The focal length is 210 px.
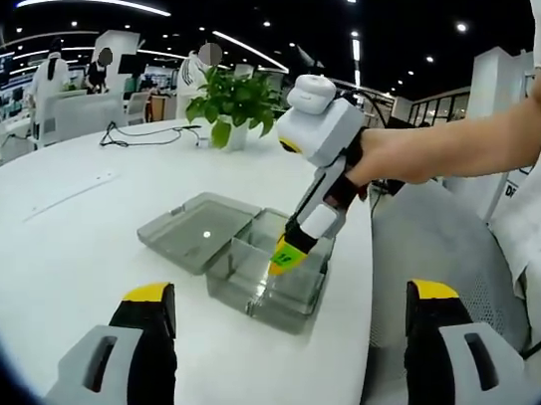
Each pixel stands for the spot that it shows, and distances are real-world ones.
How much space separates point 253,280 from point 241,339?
8.5 cm

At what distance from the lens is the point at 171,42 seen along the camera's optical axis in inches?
147.17

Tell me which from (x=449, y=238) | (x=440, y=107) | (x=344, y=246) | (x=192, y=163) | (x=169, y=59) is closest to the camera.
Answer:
(x=449, y=238)

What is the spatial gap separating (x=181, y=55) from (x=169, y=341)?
5.89 m

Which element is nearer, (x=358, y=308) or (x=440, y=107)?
(x=358, y=308)

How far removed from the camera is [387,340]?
17.9cm

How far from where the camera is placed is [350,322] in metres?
0.21

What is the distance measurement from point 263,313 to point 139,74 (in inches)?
164.97

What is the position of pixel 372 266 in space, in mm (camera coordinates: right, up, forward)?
(163, -106, 303)

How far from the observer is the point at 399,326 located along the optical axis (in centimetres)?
18.4

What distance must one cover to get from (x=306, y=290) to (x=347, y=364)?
112mm

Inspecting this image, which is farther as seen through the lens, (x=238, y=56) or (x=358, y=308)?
(x=238, y=56)

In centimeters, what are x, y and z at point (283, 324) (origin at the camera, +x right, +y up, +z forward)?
(1.1, -13.2, 19.9)

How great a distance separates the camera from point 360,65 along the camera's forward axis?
4.02m

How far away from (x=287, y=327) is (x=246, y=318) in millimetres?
44

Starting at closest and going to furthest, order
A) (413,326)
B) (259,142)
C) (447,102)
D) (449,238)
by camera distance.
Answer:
(413,326) < (449,238) < (259,142) < (447,102)

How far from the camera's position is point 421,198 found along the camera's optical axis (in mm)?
320

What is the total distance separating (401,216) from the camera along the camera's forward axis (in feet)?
1.15

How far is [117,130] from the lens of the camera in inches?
31.02

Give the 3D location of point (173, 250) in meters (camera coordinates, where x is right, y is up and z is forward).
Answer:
(-0.117, -0.058, 0.231)

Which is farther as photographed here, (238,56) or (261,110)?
(238,56)

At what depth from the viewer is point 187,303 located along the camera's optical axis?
0.20m

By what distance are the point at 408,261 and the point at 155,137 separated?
3.009 ft
